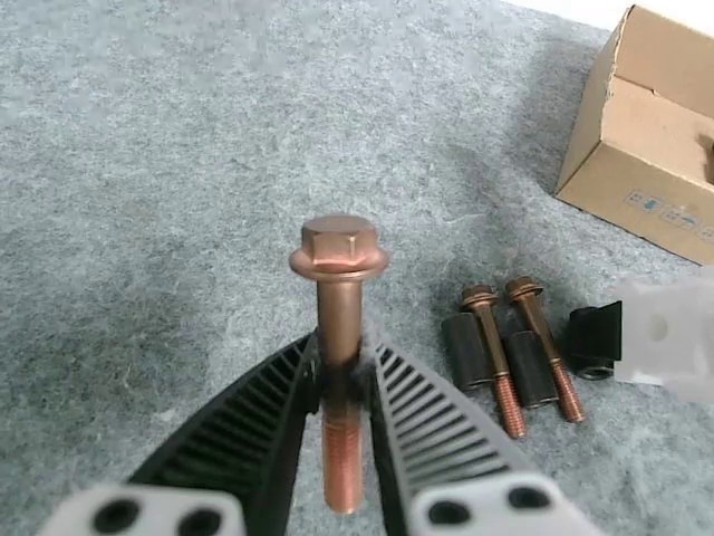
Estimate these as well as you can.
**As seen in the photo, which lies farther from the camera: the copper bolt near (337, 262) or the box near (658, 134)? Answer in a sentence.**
From the camera's viewpoint, the farther of the copper bolt near (337, 262) and the box near (658, 134) is the box.

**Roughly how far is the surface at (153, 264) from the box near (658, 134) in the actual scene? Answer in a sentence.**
The distance separating the surface at (153, 264) and the box near (658, 134) is roughly 0.340 m.

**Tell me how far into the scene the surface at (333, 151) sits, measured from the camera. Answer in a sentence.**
The estimated depth of the surface at (333, 151) from the camera is 0.296 m.

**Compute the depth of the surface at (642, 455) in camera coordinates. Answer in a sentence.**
The surface at (642, 455) lies at roughly 0.234 m from the camera.

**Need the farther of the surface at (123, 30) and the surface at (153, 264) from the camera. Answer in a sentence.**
Between the surface at (123, 30) and the surface at (153, 264), the object deeper in the scene is the surface at (123, 30).

